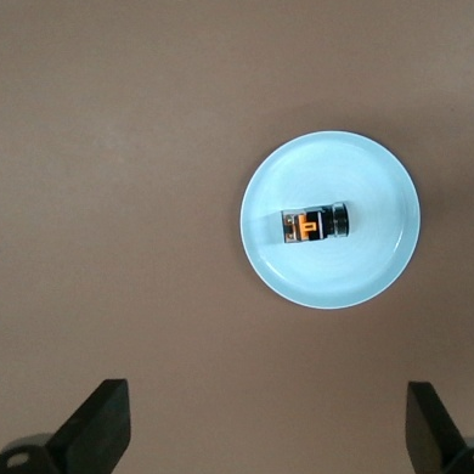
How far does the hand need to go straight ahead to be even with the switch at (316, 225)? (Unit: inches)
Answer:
Something like 12.0 in.
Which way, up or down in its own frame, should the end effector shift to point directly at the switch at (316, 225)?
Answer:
For pointing at the switch at (316, 225), the required vertical shift in the tool frame is up.
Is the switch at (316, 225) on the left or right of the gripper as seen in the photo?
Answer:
Right, judging by the image.
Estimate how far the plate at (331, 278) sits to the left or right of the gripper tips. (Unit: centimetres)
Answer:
4.6 cm to the right to line up with the plate at (331, 278).
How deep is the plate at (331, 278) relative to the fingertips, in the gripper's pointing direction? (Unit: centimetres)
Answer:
Looks like 34.5 cm.
